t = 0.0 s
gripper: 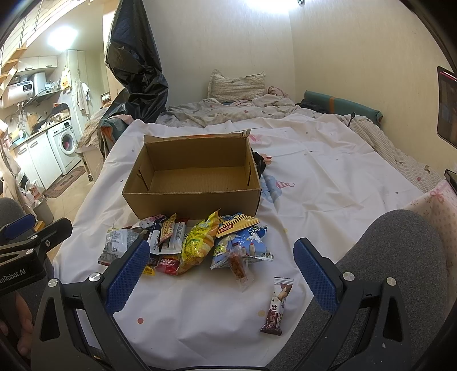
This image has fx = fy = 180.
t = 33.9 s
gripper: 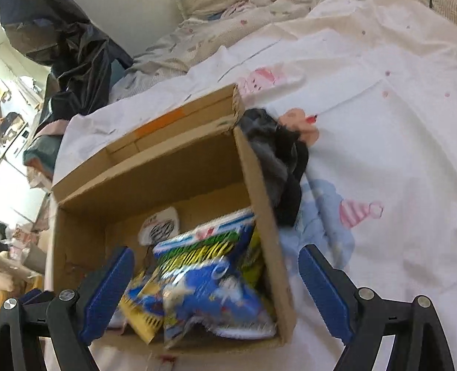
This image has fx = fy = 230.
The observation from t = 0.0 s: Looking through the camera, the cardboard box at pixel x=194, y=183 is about 18.5in away.
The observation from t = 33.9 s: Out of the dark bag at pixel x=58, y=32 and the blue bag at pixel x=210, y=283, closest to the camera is the blue bag.
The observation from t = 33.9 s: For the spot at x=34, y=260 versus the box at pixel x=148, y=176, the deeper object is the spot at x=34, y=260.
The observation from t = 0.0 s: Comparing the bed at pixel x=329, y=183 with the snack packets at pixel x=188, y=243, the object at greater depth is the bed.
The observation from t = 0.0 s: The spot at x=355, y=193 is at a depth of 14.4in.
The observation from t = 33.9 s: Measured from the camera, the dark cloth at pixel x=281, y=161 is 10.4in away.
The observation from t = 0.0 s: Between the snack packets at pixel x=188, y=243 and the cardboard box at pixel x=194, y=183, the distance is 9.3in.
